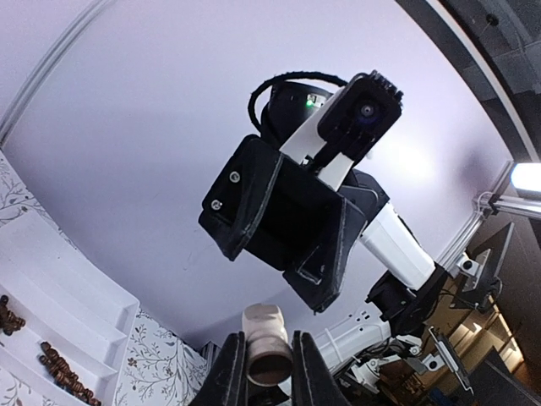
- is the spot at pixel (x=363, y=193) nearer to camera compared to the spot at pixel (x=401, y=60)
[1] Yes
[2] No
- [1] Yes
- Find the depth of the spot at pixel (x=411, y=31).
[1] 118.7 centimetres
[2] 27.6 centimetres
[3] 13.3 centimetres
[4] 57.3 centimetres
- [4] 57.3 centimetres
- Now find how far the spot at pixel (x=139, y=312) is from the spot at pixel (x=90, y=194).
[1] 16.4 centimetres
[2] 26.9 centimetres
- [2] 26.9 centimetres
- Check: the spot at pixel (x=139, y=312) nearer than 90 centimetres to camera?
[1] No
[2] Yes
- [2] Yes
- is the camera less than 20 centimetres away from the spot at pixel (x=245, y=19)
[1] No
[2] Yes
- [1] No
